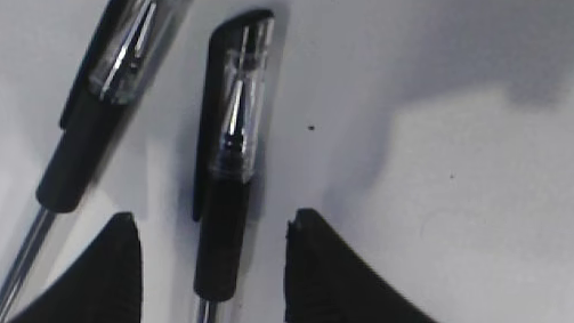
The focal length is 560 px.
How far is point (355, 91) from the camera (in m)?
0.12
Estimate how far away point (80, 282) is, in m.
0.09
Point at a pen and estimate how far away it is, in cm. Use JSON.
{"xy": [241, 40], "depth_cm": 11.4}
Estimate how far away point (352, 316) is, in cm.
7.8
